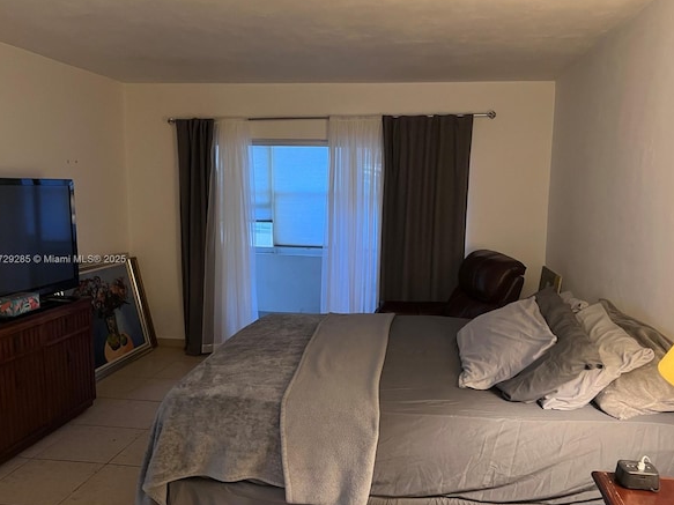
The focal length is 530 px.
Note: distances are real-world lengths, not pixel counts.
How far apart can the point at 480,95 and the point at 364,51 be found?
1333 mm

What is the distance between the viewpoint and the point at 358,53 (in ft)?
11.1

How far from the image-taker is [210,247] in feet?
15.0

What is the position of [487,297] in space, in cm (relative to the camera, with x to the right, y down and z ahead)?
(101, 30, 357)

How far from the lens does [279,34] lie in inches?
118

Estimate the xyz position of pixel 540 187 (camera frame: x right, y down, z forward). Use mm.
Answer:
(1645, -523, 4283)

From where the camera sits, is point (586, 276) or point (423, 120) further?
point (423, 120)

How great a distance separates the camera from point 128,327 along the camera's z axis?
4541 mm

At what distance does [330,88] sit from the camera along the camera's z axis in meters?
4.38

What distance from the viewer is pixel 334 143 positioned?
171 inches

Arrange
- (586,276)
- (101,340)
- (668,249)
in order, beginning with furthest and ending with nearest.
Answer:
(101,340), (586,276), (668,249)

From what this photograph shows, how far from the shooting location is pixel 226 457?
2.01 metres

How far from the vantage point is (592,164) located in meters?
3.13

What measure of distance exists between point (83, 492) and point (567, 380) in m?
2.30

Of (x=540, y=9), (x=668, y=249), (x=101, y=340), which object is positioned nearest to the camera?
(x=668, y=249)

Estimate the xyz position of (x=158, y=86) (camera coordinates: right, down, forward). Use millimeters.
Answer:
(-1516, -1418, 4596)

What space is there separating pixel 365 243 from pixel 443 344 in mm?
1708

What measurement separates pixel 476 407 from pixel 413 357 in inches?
23.8

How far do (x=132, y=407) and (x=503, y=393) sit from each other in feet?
8.33

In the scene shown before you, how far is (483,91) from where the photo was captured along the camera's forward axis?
4241mm

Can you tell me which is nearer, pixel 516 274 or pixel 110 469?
pixel 110 469

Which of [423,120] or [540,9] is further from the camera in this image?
[423,120]

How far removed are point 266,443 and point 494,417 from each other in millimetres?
858
